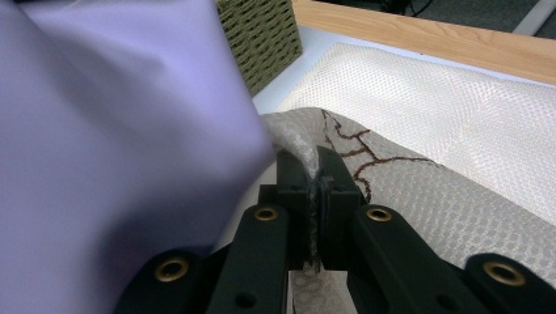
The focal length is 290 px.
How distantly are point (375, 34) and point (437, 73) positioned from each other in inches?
5.74

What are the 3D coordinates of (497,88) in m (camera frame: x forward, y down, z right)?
(0.263, -0.065, 0.206)

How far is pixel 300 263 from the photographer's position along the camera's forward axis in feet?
0.275

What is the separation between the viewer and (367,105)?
0.980 feet

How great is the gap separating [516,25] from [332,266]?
1.596 metres

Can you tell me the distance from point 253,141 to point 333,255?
0.195 ft

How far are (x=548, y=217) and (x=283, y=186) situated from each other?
0.734ft

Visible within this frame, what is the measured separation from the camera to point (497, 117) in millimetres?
250

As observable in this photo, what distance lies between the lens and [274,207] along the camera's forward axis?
0.256 ft

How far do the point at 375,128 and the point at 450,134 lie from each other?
65 mm

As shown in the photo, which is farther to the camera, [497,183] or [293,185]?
[497,183]

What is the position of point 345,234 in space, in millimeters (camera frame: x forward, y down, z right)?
(80, 22, 19)

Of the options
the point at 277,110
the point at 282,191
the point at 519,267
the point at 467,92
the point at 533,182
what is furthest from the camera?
the point at 277,110

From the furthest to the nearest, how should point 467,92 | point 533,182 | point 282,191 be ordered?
point 467,92 → point 533,182 → point 282,191

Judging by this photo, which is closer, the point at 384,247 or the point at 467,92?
the point at 384,247

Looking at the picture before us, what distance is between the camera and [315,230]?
0.290 ft

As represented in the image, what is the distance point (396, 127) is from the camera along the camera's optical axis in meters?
0.275

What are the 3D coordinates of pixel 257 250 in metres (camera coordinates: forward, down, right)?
(0.062, 0.020, -0.004)

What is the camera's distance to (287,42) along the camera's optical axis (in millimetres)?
363

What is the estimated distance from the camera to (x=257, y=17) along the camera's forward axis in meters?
0.313

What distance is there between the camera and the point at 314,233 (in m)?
0.088

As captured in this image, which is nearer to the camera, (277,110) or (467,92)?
(467,92)
